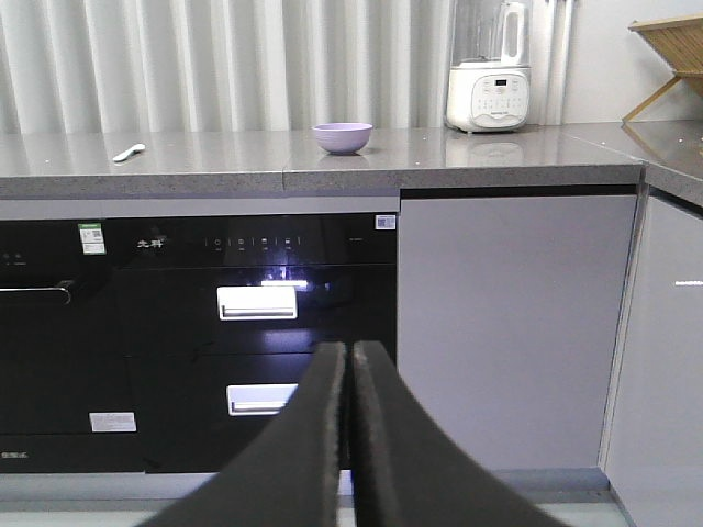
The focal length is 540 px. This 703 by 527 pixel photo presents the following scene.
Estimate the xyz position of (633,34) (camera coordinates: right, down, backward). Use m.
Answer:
(0.778, -0.585, -1.515)

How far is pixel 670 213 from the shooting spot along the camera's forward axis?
95.7 centimetres

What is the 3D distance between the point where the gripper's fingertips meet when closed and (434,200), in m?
0.953

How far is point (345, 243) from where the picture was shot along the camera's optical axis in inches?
42.95

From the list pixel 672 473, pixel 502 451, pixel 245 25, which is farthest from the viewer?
pixel 245 25

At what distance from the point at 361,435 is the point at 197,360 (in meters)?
1.163

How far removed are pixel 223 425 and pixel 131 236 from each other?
47.4 centimetres

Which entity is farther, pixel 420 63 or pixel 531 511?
pixel 420 63

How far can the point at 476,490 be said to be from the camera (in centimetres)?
6.6

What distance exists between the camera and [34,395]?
120.8cm

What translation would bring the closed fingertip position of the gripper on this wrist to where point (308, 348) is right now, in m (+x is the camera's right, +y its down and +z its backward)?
(-0.091, 0.191, -1.053)

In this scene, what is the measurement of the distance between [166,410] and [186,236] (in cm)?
41.8

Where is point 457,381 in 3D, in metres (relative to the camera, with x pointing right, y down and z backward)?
(0.233, 0.296, -1.194)

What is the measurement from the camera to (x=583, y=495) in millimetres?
1298

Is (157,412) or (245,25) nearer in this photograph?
(157,412)

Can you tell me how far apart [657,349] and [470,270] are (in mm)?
363

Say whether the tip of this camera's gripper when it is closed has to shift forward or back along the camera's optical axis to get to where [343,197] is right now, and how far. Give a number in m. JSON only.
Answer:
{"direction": "forward", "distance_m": 0.936}

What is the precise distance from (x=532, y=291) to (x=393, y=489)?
111.3cm

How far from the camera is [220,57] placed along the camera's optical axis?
5.236 ft

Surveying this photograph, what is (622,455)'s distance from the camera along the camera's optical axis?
45.76 inches

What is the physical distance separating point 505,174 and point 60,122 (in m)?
1.371

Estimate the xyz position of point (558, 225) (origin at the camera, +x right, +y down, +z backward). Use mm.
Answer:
(404, -40, -1065)

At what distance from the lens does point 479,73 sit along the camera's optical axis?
4.514ft

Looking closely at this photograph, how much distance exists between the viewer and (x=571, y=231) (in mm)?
1068

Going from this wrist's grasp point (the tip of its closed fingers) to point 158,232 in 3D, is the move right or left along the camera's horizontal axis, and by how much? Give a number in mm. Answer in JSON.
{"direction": "left", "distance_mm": 380}

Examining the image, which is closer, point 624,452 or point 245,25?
point 624,452

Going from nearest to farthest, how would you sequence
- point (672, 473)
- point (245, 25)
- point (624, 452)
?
point (672, 473) → point (624, 452) → point (245, 25)
